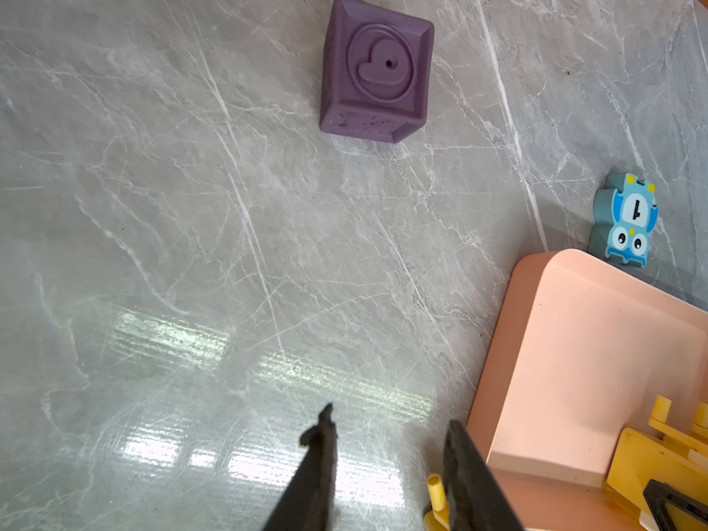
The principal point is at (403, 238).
What move, in inches along the camera axes (x right, y down, z forward), would bring the gripper's fingertips exactly to the small blue cartoon-faced toy?
7.6, -2.8, 8.1
